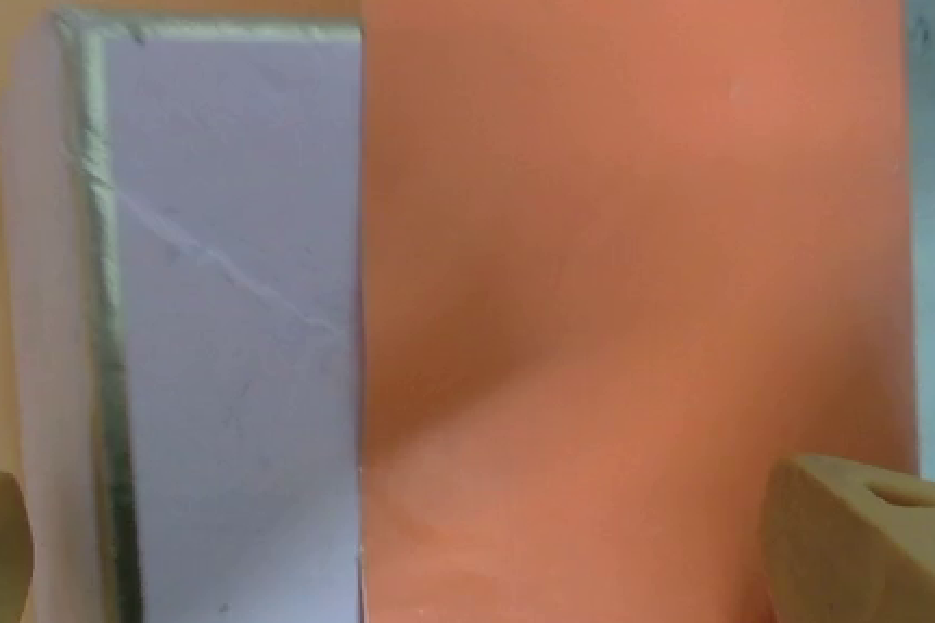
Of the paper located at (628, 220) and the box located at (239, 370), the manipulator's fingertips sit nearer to the box.
